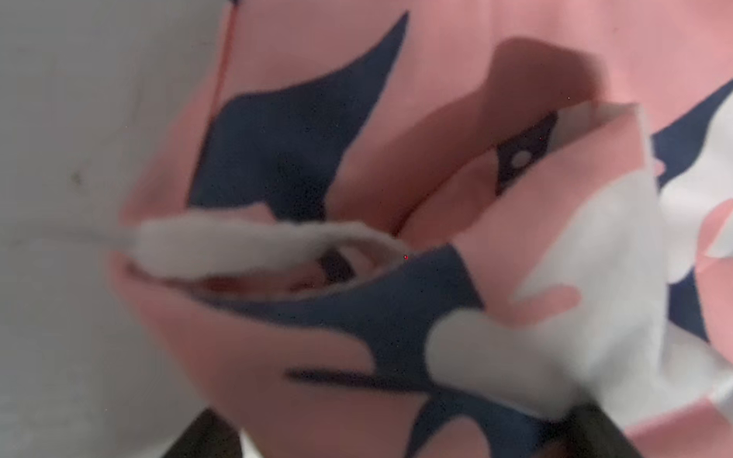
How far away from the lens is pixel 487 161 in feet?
0.30

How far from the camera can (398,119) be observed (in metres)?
0.09

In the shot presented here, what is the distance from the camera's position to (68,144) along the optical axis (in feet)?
0.30

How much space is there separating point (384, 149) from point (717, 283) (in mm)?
87

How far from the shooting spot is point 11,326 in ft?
0.32

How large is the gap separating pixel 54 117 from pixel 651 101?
11.0 cm

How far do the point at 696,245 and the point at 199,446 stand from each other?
0.11 meters

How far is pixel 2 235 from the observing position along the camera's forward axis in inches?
3.68

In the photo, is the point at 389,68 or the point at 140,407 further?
the point at 140,407

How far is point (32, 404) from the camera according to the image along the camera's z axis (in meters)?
0.10

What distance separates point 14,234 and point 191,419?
4.5cm

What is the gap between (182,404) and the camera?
109 mm

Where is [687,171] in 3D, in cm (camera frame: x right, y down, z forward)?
(6.9, -1.2, 10.6)

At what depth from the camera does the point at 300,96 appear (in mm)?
85

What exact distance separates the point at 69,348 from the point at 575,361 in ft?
0.28

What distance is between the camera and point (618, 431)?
8.7cm

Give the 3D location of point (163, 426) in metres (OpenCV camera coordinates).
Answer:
(-0.038, 0.034, 0.109)

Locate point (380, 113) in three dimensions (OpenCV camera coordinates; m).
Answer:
(0.003, -0.019, 0.087)

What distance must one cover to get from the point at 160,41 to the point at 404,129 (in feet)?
0.14
